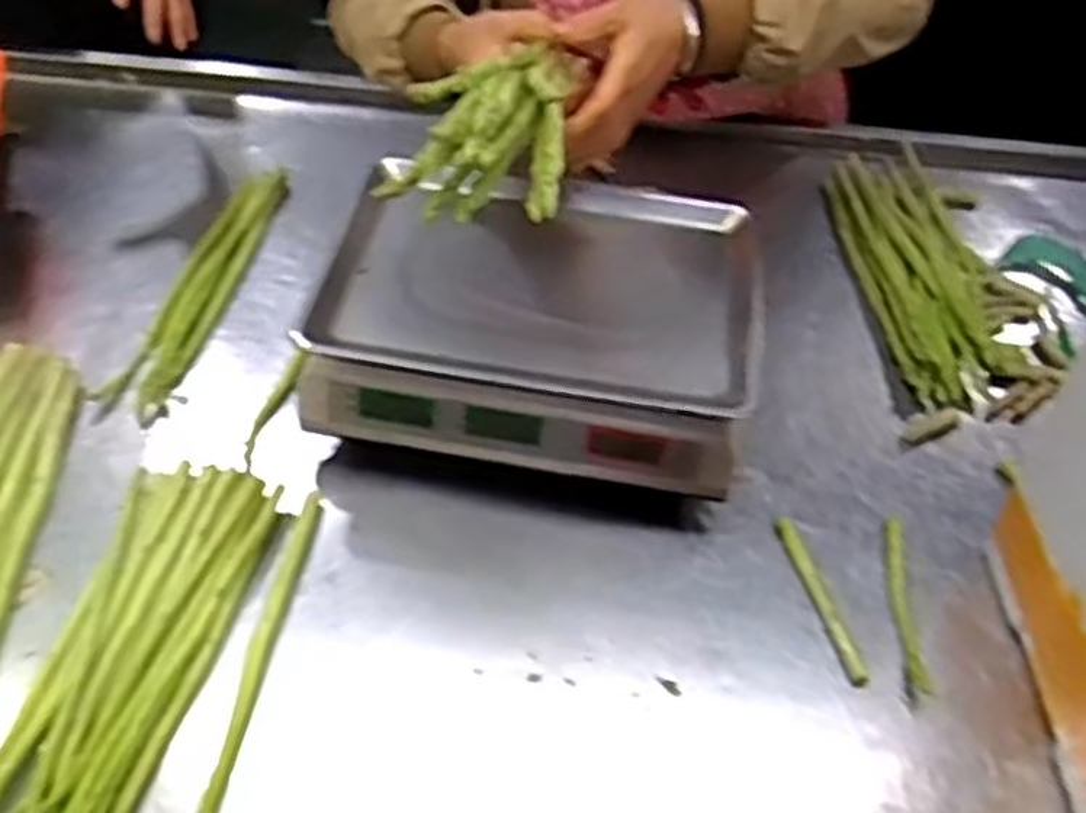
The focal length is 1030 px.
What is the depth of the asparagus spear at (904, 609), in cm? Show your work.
Opposite edges: (886, 518), (920, 694)
Real size ~ 13.2 cm
Size in pixels = sqrt((920 - 886)**2 + (694 - 518)**2) = 179 px
Depth = focal length * real size / size in pixels = 1030 * 13.2 / 179 = 76.0 cm
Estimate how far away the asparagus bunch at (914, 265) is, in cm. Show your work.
Opposite edges: (850, 153), (965, 408)
Real size ~ 28.2 cm
Size in pixels = sqrt((965 - 850)**2 + (408 - 153)**2) = 280 px
Depth = focal length * real size / size in pixels = 1030 * 28.2 / 280 = 103.7 cm
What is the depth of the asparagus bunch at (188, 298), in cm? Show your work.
Opposite edges: (275, 169), (99, 417)
Real size ~ 28.1 cm
Size in pixels = sqrt((275 - 99)**2 + (417 - 169)**2) = 304 px
Depth = focal length * real size / size in pixels = 1030 * 28.1 / 304 = 95.2 cm
